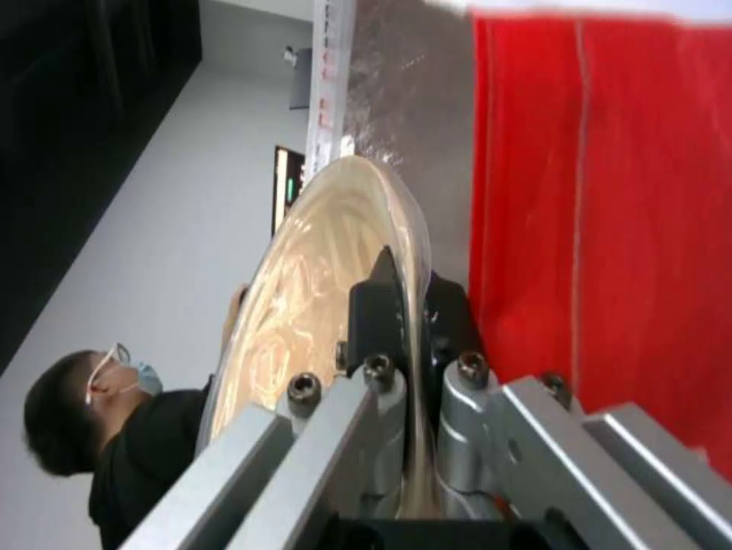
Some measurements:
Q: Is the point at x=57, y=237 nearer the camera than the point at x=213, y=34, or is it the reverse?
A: The point at x=57, y=237.
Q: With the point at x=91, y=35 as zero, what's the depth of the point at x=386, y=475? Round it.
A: Around -3.7 meters.
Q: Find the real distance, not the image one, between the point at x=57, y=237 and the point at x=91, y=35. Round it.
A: Around 1.7 meters.
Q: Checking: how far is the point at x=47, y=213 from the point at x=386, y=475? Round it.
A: Around 4.4 meters.
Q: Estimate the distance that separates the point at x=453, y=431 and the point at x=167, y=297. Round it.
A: Around 3.6 meters.
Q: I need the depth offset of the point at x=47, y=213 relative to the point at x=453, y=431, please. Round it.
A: Around 3.3 meters.
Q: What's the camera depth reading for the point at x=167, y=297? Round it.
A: Around 3.3 meters.
